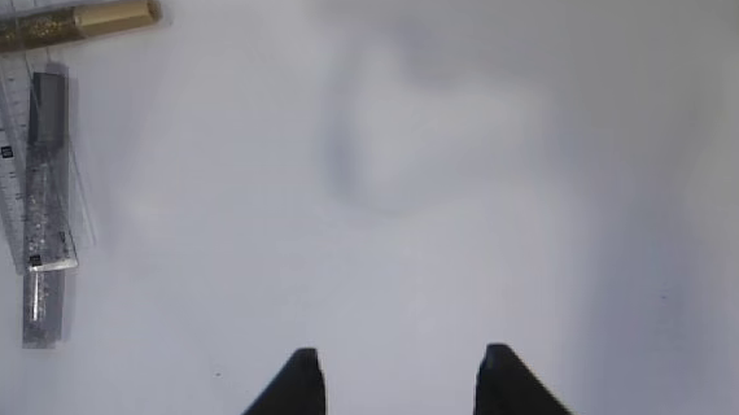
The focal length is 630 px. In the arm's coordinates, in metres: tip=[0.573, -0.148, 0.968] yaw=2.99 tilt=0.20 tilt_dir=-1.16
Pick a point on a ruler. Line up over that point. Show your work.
Ruler: pixel (8, 99)
Going straight down, the gripper lands at: (429, 191)
Gap right in the picture ≈ -0.189 m
Gap up in the picture ≈ 0.039 m
Picture right, in the arm's axes = (cos(yaw), sin(yaw)) = (cos(2.99), sin(2.99)) = (-0.989, 0.151)
Picture up, in the arm's axes = (-sin(yaw), cos(yaw)) = (-0.151, -0.989)
Move = gap right * picture right + gap up * picture up = -0.189 * (-0.989, 0.151) + 0.039 * (-0.151, -0.989) = (0.181, -0.067) m
Target = tip + move = (0.573, -0.148) + (0.181, -0.067) = (0.754, -0.215) m
Distance to move = sqrt(0.181^2 + (-0.067)^2) = 0.193 m
Lined up to begin with (within 0.02 m)? 0.193 >= 0.02, so no
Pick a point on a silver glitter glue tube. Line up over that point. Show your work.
Silver glitter glue tube: pixel (46, 158)
Going straight down, the gripper lands at: (429, 191)
Gap right in the picture ≈ -0.173 m
Gap up in the picture ≈ 0.013 m
Picture right, in the arm's axes = (cos(yaw), sin(yaw)) = (cos(2.99), sin(2.99)) = (-0.989, 0.151)
Picture up, in the arm's axes = (-sin(yaw), cos(yaw)) = (-0.151, -0.989)
Move = gap right * picture right + gap up * picture up = -0.173 * (-0.989, 0.151) + 0.013 * (-0.151, -0.989) = (0.169, -0.039) m
Target = tip + move = (0.573, -0.148) + (0.169, -0.039) = (0.742, -0.187) m
Distance to move = sqrt(0.169^2 + (-0.039)^2) = 0.173 m
Lined up to begin with (within 0.02 m)? 0.173 >= 0.02, so no
